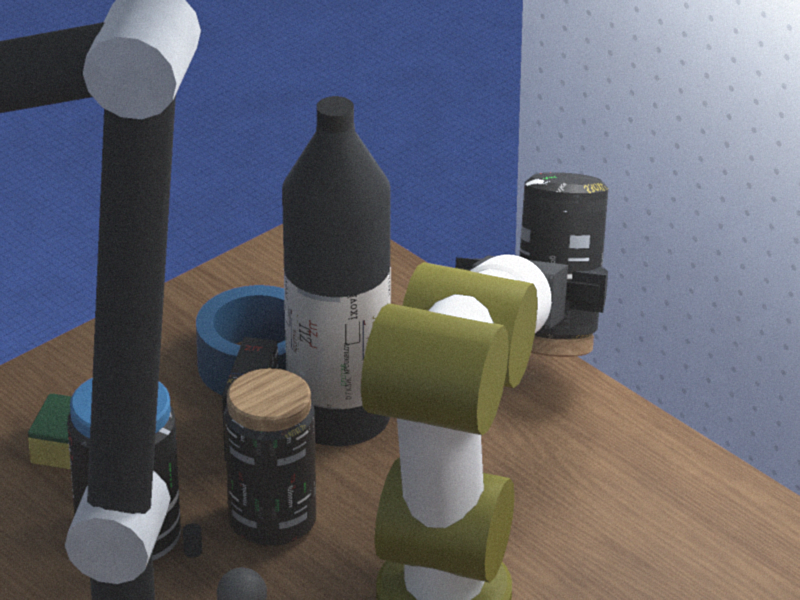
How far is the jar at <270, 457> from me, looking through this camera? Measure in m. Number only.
2.38

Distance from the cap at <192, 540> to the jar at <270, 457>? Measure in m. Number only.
0.10

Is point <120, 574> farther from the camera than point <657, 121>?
No.

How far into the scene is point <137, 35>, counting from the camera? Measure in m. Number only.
1.89

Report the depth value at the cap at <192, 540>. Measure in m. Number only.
2.42

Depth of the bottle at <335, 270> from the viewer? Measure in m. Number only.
2.44

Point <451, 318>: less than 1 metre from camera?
No.

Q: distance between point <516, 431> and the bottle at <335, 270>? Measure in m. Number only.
0.24

